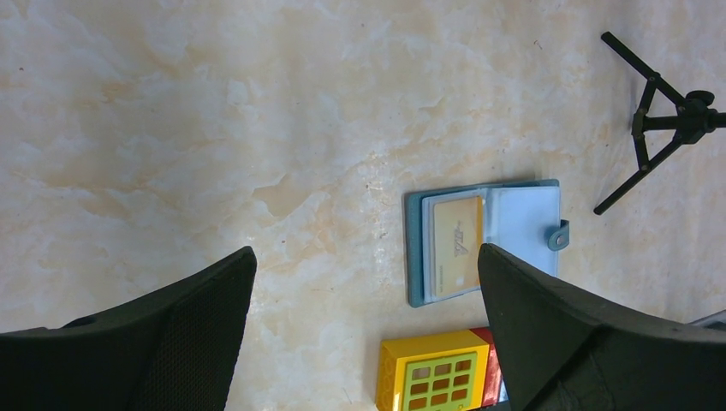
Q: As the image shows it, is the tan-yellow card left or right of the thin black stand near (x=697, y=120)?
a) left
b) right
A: a)
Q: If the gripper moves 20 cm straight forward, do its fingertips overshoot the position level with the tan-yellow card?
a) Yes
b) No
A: a)
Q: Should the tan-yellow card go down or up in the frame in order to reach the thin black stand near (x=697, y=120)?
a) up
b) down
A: a)
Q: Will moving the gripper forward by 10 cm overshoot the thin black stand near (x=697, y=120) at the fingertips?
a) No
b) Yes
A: a)
